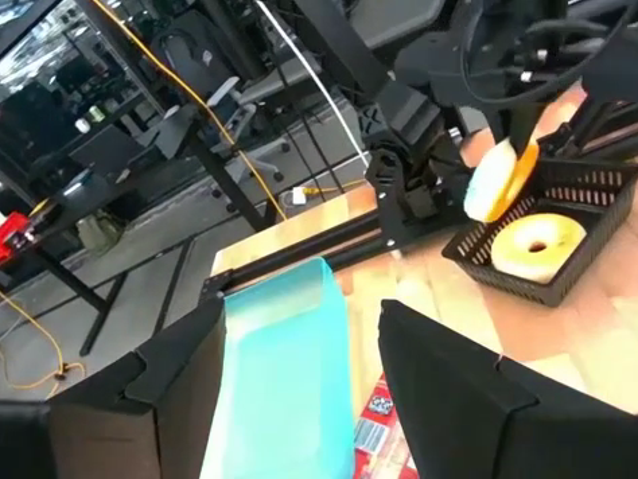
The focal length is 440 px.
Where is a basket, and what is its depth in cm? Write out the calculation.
Location: (583, 190)
Opposite edges: (494, 286), (590, 162)
Apparent span = √((590 - 494)² + (286 - 162)²) = 157 px
Real span ≈ 15.3 cm
Depth = focal length × real span / apparent span = 440 × 15.3 / 157 = 42.9 cm
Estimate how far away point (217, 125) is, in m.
2.332
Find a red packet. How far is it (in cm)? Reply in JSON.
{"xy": [382, 454], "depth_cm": 37.7}
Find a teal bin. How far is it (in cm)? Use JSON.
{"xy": [284, 416], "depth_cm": 48.1}
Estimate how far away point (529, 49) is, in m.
0.285
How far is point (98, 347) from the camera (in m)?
2.693
